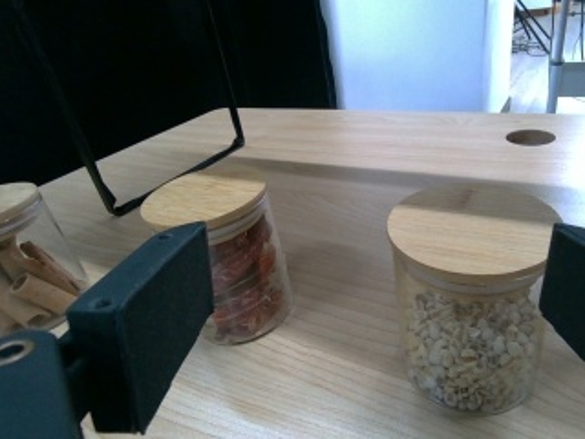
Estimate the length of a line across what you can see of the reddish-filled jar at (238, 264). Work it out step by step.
Physical size ≈ 10.3 cm
Edges: (189, 174), (273, 328)
Size in pixels = √((273 - 189)² + (328 - 174)²) = 175 px
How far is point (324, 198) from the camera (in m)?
0.373
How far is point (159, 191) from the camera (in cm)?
22.2
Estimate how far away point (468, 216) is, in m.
0.163
